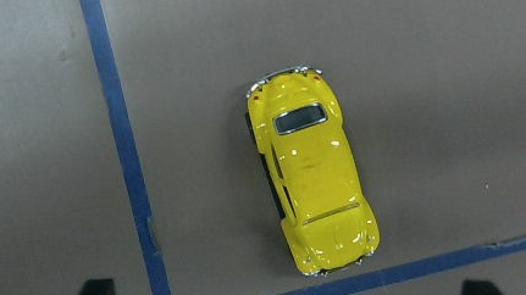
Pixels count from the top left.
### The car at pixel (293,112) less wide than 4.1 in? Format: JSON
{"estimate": true}

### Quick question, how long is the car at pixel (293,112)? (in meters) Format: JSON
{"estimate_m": 0.104}

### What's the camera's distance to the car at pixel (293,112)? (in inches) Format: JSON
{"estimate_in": 10.6}

